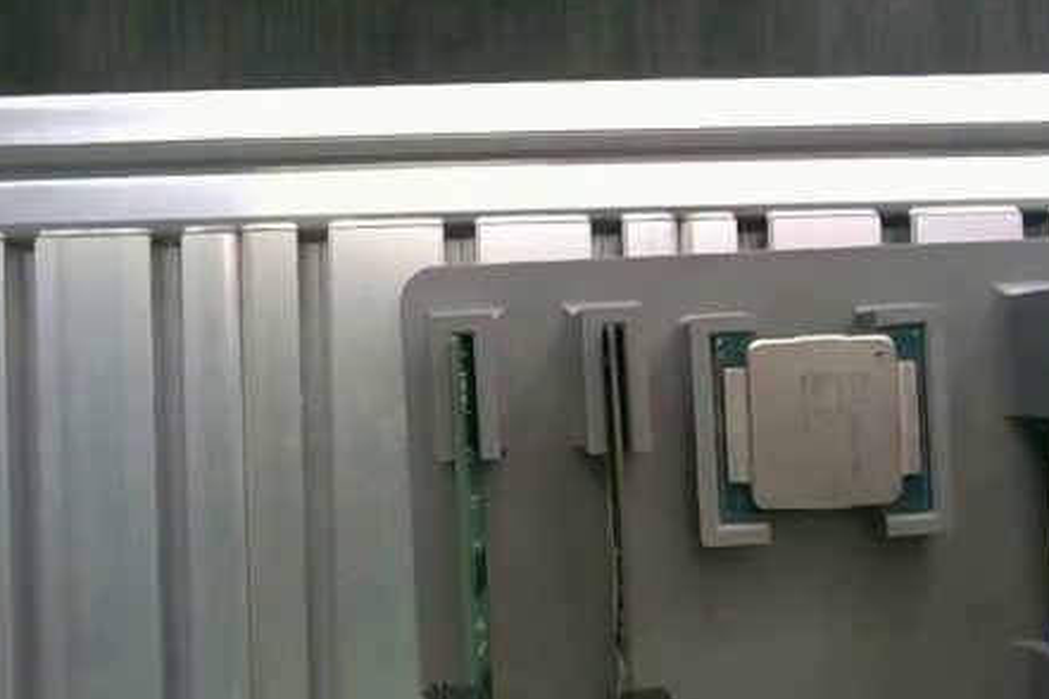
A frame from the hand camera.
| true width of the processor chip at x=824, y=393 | 3.8 centimetres. |
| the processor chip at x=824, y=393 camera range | 23.3 centimetres. |
